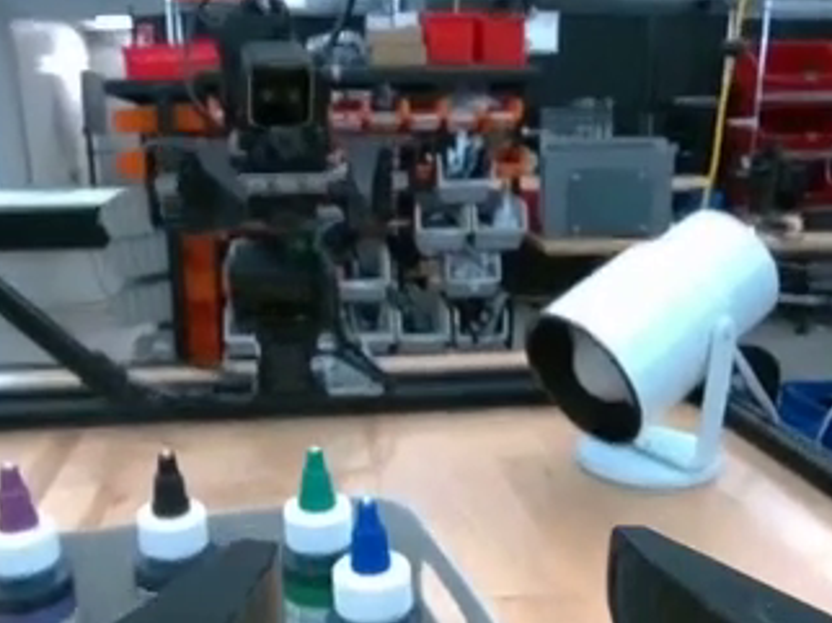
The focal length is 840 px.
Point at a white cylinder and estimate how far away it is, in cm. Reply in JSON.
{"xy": [618, 337], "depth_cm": 53.5}
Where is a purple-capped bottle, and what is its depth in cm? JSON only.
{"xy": [29, 593], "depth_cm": 32.4}
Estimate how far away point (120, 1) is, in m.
4.34
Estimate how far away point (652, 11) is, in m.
4.35
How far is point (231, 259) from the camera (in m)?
0.69
